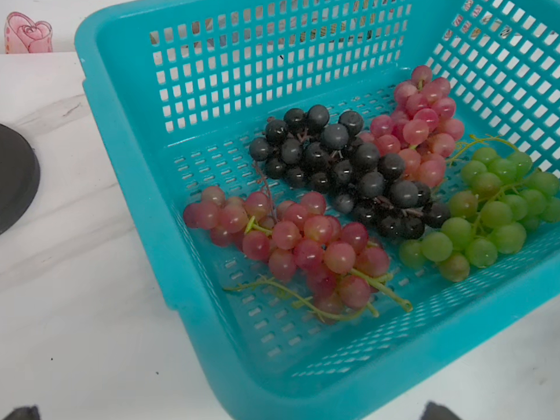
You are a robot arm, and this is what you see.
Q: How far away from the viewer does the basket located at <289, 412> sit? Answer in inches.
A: It's 5.3 inches away.
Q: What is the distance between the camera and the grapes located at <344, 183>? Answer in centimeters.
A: Estimated at 28.5 centimeters.
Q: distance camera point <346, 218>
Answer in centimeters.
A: Estimated at 29.8 centimeters.
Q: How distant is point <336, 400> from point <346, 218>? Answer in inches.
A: About 6.7 inches apart.
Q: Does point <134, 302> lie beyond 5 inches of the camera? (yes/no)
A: Yes
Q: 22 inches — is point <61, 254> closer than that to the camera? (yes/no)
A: Yes
